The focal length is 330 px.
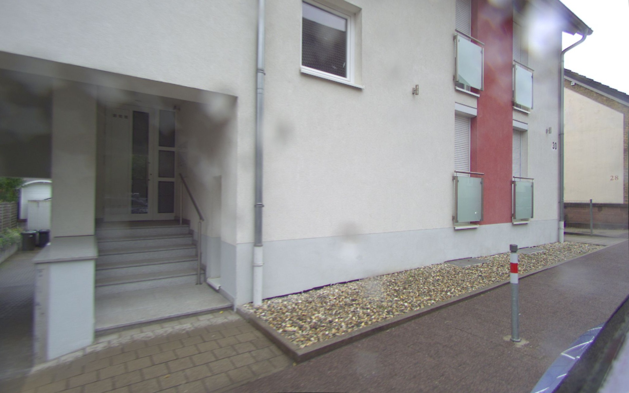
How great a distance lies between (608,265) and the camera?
6615 mm

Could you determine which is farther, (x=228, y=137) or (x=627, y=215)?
(x=627, y=215)

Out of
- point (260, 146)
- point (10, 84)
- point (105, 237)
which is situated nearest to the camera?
point (260, 146)

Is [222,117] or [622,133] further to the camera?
[622,133]

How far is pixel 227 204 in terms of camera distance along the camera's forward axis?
446 cm

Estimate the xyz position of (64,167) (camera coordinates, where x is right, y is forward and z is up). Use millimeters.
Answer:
(-3558, 4701, 356)

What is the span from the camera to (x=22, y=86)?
19.4 feet

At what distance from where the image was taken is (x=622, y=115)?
15184 millimetres

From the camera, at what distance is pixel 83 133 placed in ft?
15.9

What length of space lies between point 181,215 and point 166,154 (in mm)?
1430

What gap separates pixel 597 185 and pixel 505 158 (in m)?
12.1

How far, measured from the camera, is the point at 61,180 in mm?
4676

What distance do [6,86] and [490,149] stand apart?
32.3 feet

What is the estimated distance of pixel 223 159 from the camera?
4.61 m

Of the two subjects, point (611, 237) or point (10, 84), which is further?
point (611, 237)

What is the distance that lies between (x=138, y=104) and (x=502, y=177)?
27.9 feet

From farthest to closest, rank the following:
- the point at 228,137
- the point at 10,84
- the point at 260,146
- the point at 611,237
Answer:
the point at 611,237, the point at 10,84, the point at 228,137, the point at 260,146

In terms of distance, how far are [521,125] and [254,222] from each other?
7.92 m

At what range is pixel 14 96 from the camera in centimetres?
612

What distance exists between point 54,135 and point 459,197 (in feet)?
23.4

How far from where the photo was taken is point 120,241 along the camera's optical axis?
5.26 meters

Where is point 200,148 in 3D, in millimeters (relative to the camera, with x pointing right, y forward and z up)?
(-1919, 5661, 748)

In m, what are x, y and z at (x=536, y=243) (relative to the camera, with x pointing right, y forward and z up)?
(6.19, 8.91, -1.33)
